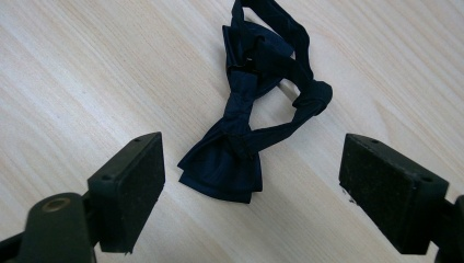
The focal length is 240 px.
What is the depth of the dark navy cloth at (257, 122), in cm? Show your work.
Real size ≈ 13.0 cm
Endpoints: (232, 201), (291, 18)
Size in pixels = √((291 − 232)² + (201 − 18)²) = 192 px
Distance from the camera = focal length × real size ÷ size in pixels = 240 × 13.0 ÷ 192 = 16.2 cm
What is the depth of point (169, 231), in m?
0.16
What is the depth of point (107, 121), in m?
0.16
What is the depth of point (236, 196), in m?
0.16
